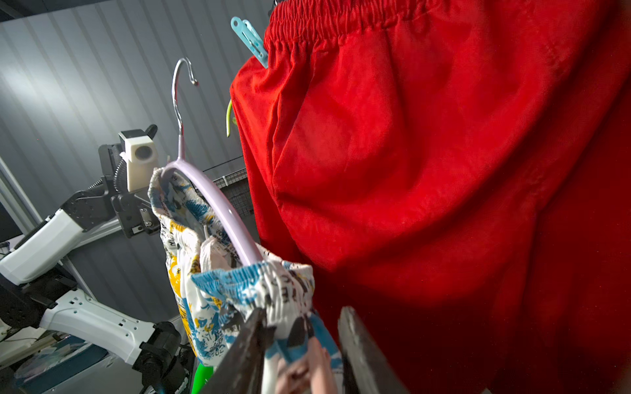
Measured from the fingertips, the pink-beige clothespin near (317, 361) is 2cm away.
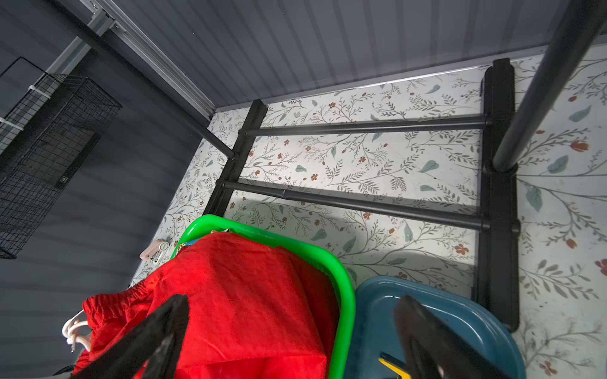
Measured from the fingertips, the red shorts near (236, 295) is 15cm away.
